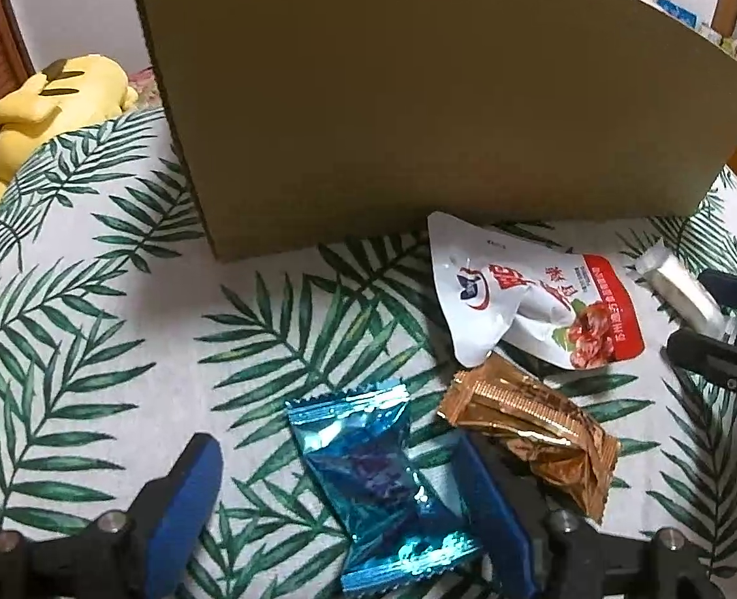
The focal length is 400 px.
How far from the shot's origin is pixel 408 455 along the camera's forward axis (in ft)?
0.363

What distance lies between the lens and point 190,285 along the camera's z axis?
6.05 inches

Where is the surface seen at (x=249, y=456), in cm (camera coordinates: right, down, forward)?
(-3.8, 4.9, 11.6)

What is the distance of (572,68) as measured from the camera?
0.114 m

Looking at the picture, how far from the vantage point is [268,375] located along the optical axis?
5.25 inches

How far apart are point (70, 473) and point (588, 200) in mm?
260

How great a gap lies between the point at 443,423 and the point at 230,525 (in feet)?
0.250

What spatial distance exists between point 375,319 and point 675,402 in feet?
0.459

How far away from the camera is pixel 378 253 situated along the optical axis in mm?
169

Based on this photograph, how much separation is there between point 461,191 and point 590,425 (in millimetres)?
103

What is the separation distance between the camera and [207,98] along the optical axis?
0.331 ft

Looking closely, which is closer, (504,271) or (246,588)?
(246,588)

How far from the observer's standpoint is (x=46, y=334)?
13.4cm

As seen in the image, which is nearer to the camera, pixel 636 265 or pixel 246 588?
pixel 246 588

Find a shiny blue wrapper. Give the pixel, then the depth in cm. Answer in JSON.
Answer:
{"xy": [383, 490], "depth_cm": 10.3}

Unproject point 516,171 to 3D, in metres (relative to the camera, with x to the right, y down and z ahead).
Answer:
(0.063, -0.055, 0.156)

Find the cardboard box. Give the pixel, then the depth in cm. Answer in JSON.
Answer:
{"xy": [429, 98], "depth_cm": 11.9}

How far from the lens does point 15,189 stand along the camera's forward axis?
19.9cm

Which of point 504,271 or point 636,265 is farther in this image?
point 636,265
